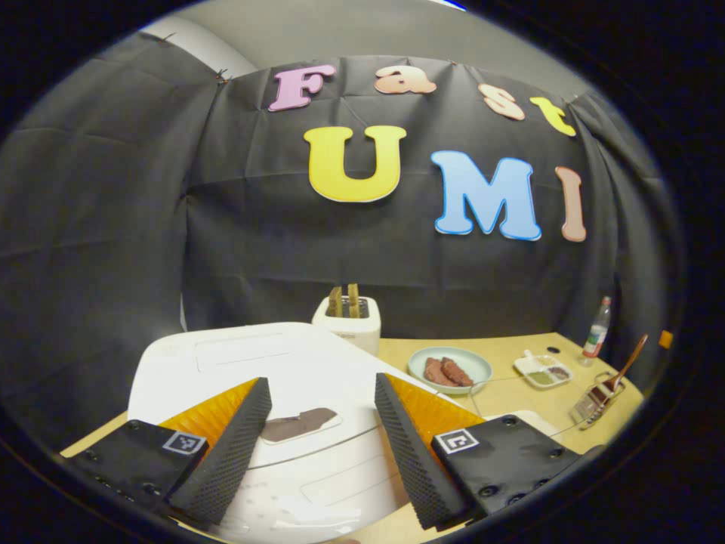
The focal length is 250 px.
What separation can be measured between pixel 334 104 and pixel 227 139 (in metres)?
0.461

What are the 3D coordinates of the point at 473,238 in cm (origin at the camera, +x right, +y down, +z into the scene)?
(36.8, -12.3, 72.5)

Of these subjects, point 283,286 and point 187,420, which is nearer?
point 187,420

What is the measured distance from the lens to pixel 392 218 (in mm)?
759

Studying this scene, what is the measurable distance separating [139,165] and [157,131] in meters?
0.191

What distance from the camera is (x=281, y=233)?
30.76 inches

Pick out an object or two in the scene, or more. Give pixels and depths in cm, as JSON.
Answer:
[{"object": "pale green plate", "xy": [448, 367], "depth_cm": 53.9}, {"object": "white toaster", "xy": [350, 320], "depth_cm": 48.4}]

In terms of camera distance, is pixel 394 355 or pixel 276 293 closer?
pixel 394 355

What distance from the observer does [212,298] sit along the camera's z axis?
0.804m

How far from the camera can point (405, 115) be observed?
69.2 cm

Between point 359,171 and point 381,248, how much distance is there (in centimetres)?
30.1

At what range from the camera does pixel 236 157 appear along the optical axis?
2.432 ft

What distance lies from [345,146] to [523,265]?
77.1 cm

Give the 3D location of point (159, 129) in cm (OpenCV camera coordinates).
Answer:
(-72.1, -63.6, 50.5)

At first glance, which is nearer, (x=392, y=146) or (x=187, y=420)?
(x=187, y=420)

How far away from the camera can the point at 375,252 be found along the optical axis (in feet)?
2.564

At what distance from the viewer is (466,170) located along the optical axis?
2.271 ft

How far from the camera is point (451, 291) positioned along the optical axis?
76.5 cm
